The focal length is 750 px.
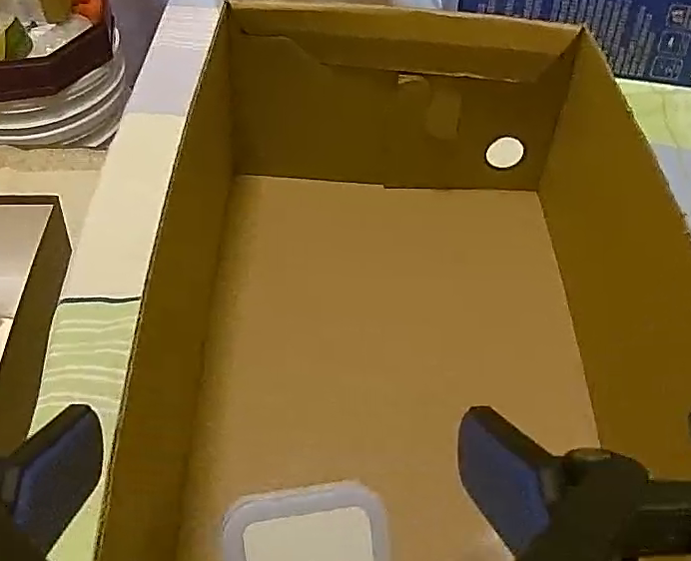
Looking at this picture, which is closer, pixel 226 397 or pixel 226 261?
pixel 226 397

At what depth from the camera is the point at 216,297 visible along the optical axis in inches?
15.82

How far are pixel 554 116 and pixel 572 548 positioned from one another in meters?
0.398

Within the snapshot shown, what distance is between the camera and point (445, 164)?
46.7 cm

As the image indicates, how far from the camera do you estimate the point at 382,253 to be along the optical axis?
442mm

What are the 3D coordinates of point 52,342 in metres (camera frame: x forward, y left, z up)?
(0.382, 0.158, -0.035)

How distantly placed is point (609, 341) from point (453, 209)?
0.150 metres

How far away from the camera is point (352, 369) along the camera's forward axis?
0.384m

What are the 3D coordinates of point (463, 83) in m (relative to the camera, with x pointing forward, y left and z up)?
(0.422, -0.070, 0.114)

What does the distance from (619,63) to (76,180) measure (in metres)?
0.597

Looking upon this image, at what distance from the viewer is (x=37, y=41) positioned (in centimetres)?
97.7

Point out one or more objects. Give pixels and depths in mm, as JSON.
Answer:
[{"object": "cardboard box", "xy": [632, 164], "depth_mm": 340}]

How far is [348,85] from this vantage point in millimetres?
426

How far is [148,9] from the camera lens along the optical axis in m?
1.549

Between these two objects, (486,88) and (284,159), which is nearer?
(486,88)

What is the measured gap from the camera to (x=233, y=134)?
45.1cm

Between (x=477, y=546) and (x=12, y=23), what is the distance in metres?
0.952

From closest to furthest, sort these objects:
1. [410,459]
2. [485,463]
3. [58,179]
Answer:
[485,463] < [410,459] < [58,179]
